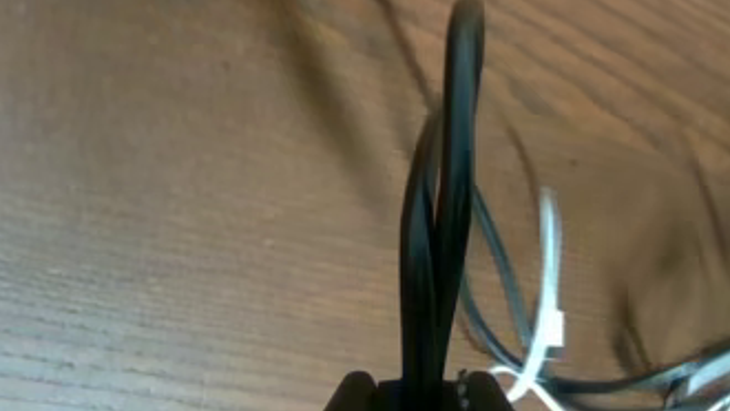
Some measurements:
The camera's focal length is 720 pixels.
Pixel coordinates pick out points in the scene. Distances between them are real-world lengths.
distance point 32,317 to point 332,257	11.1 cm
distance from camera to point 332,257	30.2 cm
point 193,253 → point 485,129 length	13.8 cm
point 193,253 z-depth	27.9 cm
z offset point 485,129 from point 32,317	6.4 cm
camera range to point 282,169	28.8 cm
